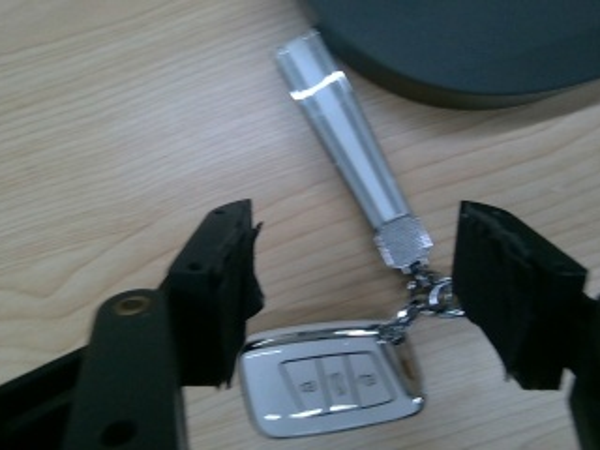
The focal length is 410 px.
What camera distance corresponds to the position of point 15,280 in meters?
0.180

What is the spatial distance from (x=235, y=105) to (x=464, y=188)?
9.3 centimetres

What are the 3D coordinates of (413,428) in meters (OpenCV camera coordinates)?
(0.046, 0.081, 0.160)

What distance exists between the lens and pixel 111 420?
0.049m

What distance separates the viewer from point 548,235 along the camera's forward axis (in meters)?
0.147

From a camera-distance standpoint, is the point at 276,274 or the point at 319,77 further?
the point at 276,274

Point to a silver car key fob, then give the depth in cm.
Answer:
(334, 390), 14.8 cm

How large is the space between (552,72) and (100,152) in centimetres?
17.4

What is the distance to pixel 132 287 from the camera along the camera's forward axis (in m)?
0.172

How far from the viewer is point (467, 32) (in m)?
0.142

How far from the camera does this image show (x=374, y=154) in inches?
5.42

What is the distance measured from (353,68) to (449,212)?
0.210 ft

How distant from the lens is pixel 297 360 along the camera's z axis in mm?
149

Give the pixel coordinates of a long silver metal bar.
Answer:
[347, 132]

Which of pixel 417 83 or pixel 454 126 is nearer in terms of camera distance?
pixel 417 83

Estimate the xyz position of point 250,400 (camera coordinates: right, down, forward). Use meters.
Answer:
(-0.019, 0.066, 0.154)

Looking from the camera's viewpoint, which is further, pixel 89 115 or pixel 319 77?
pixel 89 115

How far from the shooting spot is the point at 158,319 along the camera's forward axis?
0.221 ft

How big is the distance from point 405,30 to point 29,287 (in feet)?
0.611
